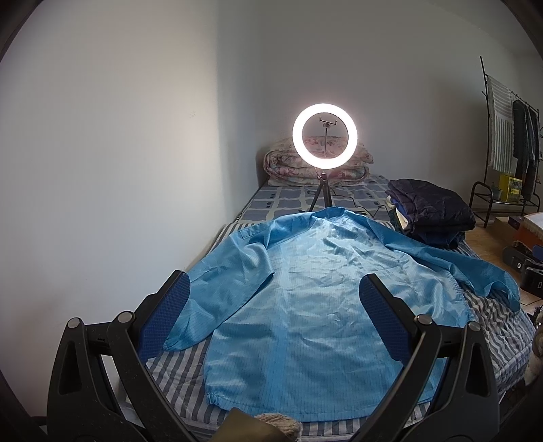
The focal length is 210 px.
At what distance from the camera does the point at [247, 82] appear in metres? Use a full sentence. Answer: The depth of the point at [247, 82] is 1.041 metres.
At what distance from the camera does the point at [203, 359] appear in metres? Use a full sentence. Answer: The depth of the point at [203, 359] is 0.319 metres.
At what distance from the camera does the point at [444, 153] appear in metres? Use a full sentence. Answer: The depth of the point at [444, 153] is 1.499 metres.
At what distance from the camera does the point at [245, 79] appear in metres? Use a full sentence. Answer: The depth of the point at [245, 79] is 1.000 metres.
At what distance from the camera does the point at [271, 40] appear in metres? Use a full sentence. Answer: The depth of the point at [271, 40] is 1.333 metres.
